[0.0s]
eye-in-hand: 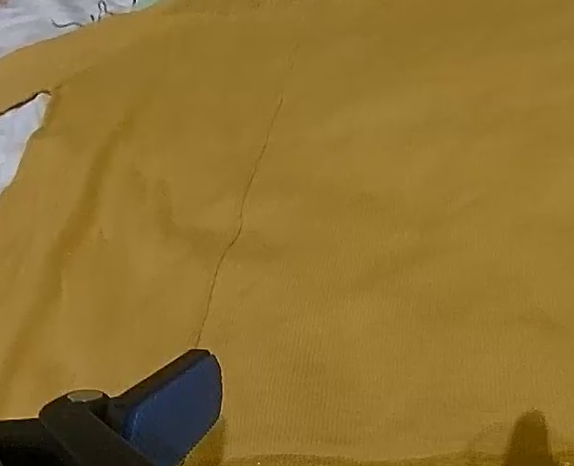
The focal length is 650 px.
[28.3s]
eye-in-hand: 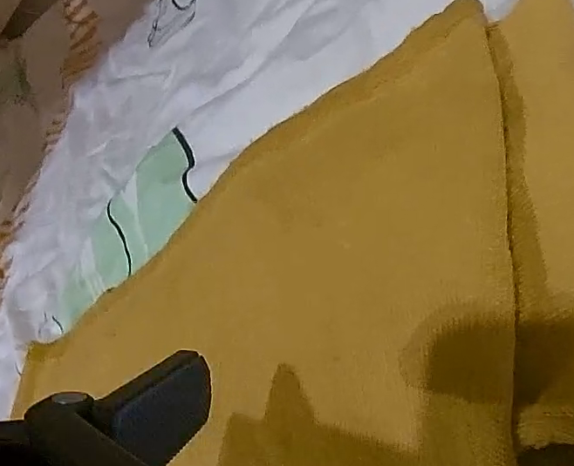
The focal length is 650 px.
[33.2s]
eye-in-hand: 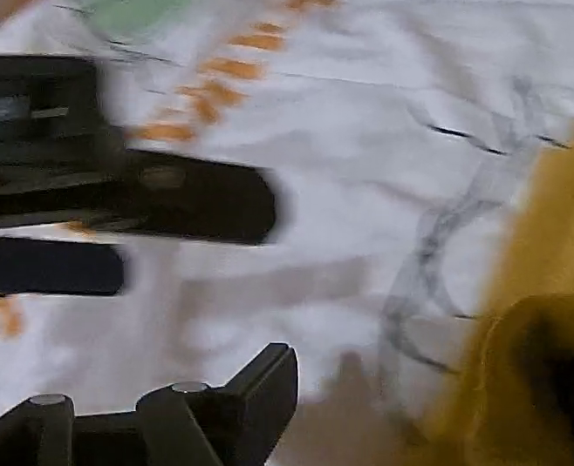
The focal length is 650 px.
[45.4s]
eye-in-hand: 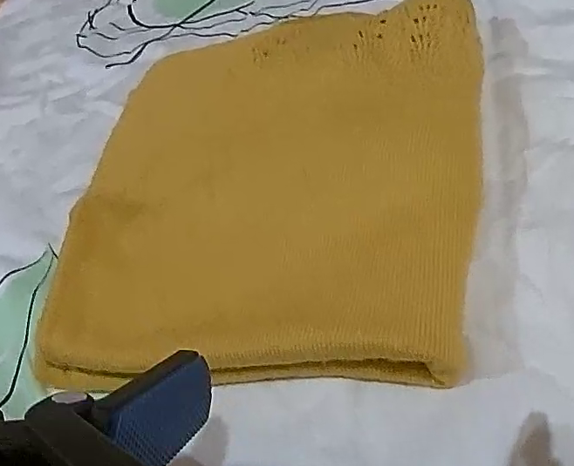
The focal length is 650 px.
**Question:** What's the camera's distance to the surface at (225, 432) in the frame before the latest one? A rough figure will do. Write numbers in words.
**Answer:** eleven centimetres

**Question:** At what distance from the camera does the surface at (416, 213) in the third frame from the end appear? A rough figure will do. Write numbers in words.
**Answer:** seventeen centimetres

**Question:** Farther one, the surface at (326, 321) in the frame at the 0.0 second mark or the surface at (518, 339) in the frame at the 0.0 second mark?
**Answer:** the surface at (326, 321) in the frame at the 0.0 second mark

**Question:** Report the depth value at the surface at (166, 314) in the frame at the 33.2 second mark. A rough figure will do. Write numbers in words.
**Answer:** twenty-nine centimetres

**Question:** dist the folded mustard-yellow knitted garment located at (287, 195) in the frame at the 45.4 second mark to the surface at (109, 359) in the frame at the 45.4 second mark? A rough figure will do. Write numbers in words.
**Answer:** nine centimetres

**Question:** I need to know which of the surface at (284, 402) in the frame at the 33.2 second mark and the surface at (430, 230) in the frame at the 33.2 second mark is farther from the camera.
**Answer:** the surface at (430, 230) in the frame at the 33.2 second mark

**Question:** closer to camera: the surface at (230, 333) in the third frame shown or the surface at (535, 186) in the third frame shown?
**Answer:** the surface at (535, 186) in the third frame shown

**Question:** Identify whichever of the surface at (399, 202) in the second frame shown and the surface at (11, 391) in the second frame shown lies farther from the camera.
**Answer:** the surface at (11, 391) in the second frame shown

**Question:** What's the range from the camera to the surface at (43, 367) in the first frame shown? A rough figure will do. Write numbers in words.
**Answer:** twenty-seven centimetres

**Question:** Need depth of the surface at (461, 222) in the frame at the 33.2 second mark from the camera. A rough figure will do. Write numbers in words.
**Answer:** twenty-four centimetres

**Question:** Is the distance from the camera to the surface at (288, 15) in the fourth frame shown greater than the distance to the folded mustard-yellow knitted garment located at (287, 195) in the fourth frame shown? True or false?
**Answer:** true

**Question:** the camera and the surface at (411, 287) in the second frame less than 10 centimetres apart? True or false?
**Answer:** false

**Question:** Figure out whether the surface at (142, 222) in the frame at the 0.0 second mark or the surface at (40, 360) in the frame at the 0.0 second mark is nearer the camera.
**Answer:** the surface at (40, 360) in the frame at the 0.0 second mark

